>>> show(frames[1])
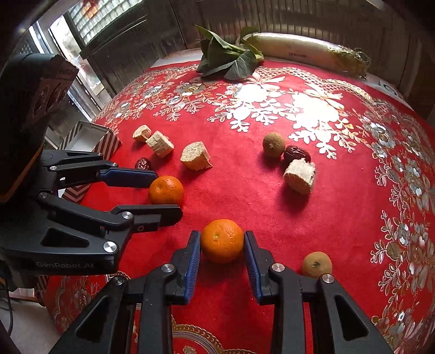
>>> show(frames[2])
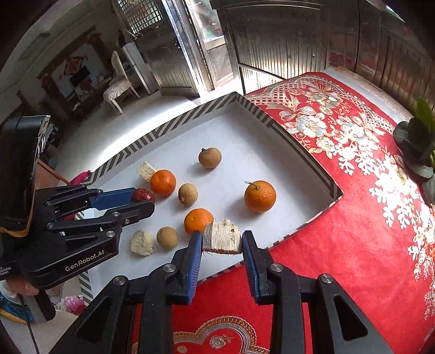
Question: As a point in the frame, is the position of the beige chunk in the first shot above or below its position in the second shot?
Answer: above

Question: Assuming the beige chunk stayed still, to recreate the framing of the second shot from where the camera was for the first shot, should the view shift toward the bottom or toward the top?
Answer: toward the top

